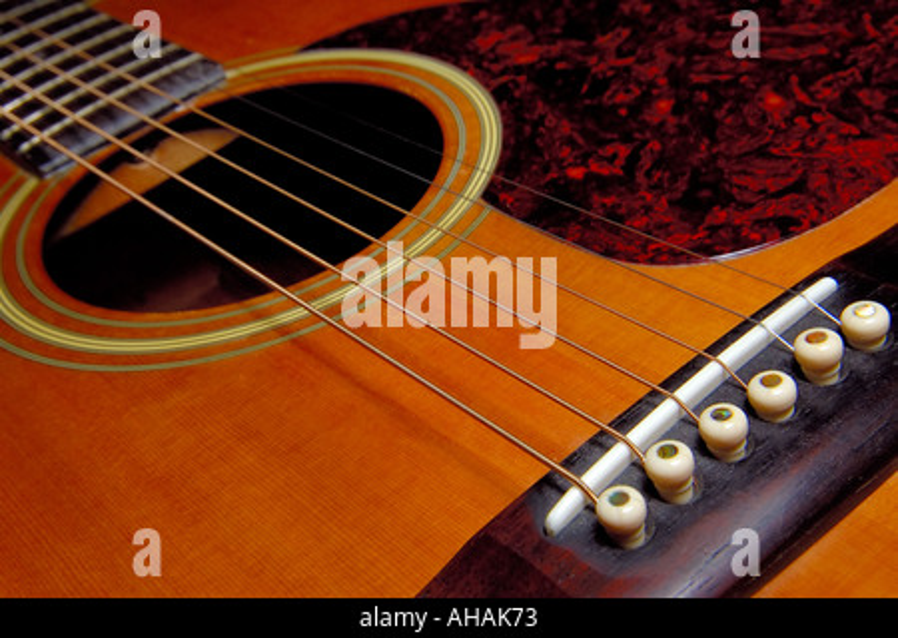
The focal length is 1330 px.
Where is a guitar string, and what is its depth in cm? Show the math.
Pixel: (541, 194)
Opposite edges: (236, 98), (835, 319)
Size in pixels = √((835 − 236)² + (319 − 98)²) = 638 px
Actual size ≈ 12.4 cm
Depth = focal length × actual size ÷ size in pixels = 1330 × 12.4 ÷ 638 = 25.8 cm
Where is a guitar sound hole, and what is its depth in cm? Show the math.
Pixel: (280, 116)
Opposite edges: (48, 272), (436, 124)
Size in pixels = √((436 − 48)² + (272 − 124)²) = 415 px
Actual size ≈ 10.3 cm
Depth = focal length × actual size ÷ size in pixels = 1330 × 10.3 ÷ 415 = 33.0 cm
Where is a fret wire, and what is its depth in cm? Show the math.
Pixel: (98, 104)
Opposite edges: (18, 146), (198, 56)
Size in pixels = √((198 − 18)² + (146 − 56)²) = 201 px
Actual size ≈ 5.0 cm
Depth = focal length × actual size ÷ size in pixels = 1330 × 5.0 ÷ 201 = 33.1 cm
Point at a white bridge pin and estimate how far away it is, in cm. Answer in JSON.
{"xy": [623, 515], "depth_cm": 18.6}
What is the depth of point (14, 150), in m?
0.324
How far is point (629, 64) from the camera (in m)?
0.301
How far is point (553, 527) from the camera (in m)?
0.193
